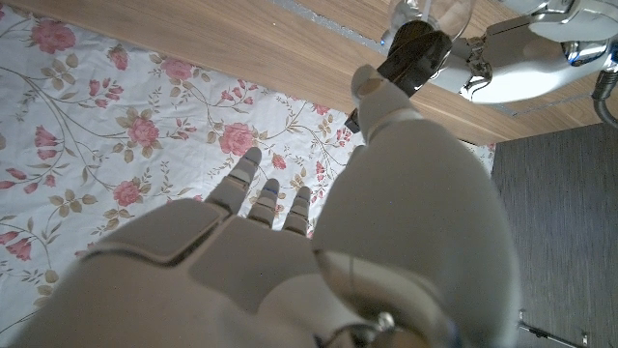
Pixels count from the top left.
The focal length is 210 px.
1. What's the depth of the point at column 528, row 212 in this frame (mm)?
about 1513 mm
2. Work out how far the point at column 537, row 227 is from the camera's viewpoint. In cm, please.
about 146.7 cm
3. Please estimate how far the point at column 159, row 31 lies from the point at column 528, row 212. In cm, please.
about 217.2 cm
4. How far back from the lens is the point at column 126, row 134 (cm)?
about 45.9 cm
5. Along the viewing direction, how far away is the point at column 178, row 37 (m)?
about 0.418 m
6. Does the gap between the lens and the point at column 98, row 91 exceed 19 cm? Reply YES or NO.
YES
